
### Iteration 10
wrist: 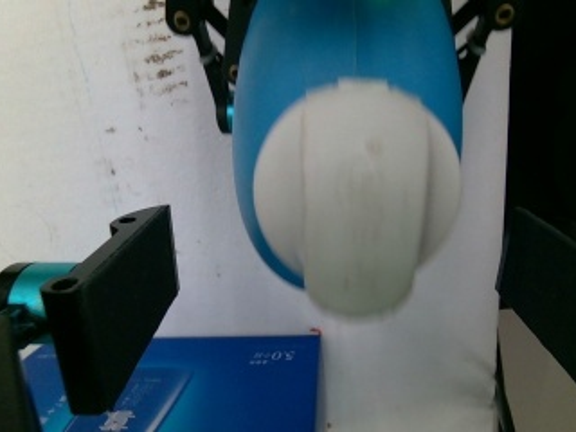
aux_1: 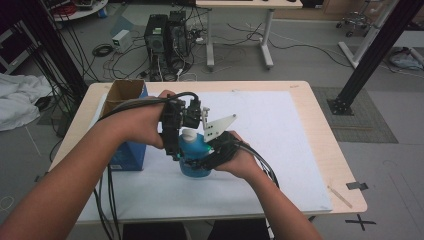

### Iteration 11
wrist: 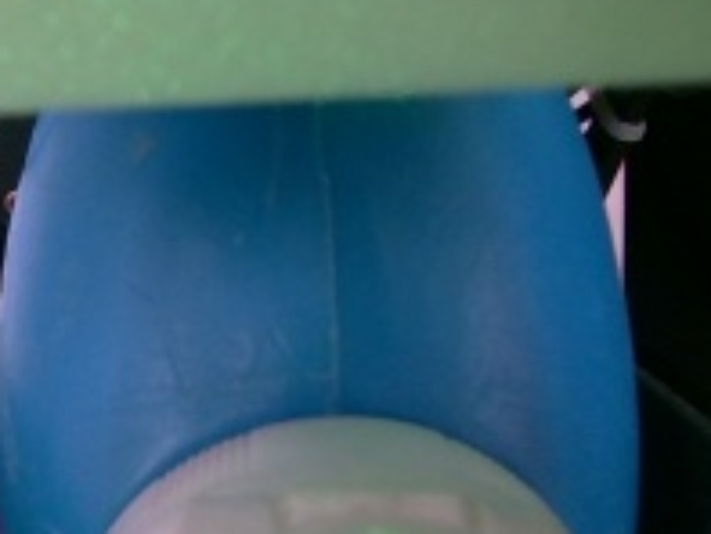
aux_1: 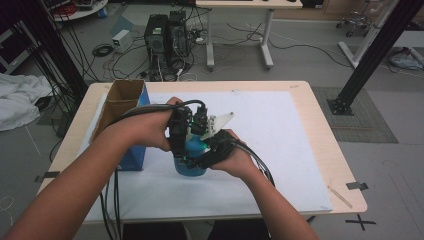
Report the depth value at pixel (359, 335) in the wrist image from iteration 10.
31.9cm.

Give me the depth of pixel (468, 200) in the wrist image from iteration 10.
28.1cm.

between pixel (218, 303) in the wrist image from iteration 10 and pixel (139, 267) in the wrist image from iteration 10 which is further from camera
Pixel (218, 303) in the wrist image from iteration 10.

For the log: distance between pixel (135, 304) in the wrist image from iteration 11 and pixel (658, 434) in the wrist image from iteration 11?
5.8cm.

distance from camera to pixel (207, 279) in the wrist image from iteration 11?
6.9cm.

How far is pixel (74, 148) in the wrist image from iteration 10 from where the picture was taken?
30.3cm.

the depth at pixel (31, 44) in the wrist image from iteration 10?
28.8cm.

